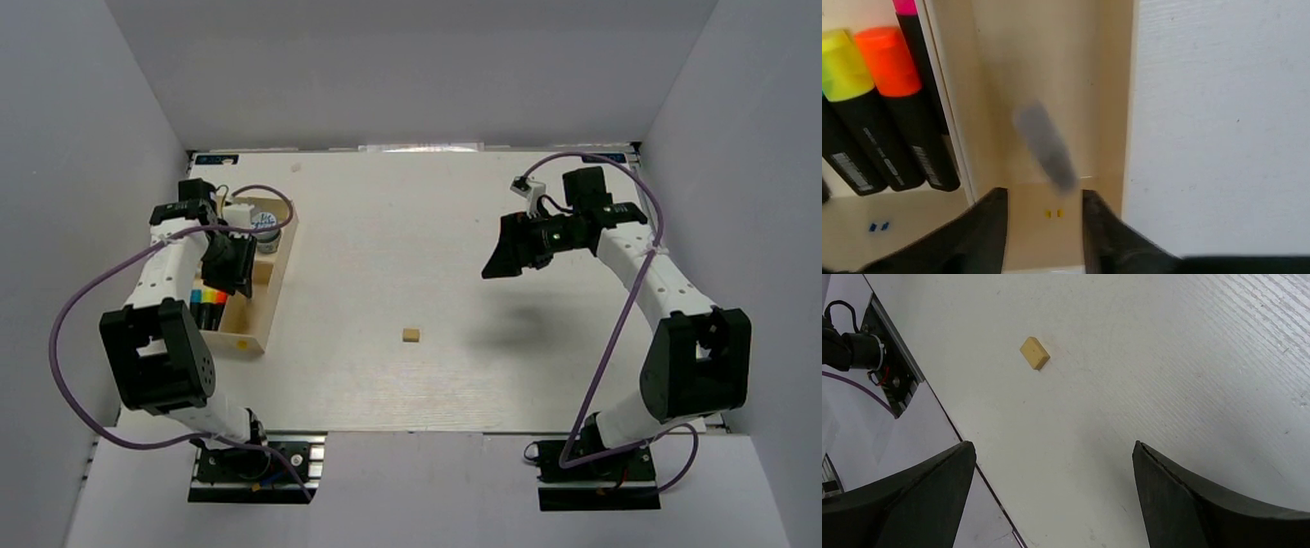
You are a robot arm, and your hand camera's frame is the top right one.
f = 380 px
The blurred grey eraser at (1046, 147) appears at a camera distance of 25 cm.
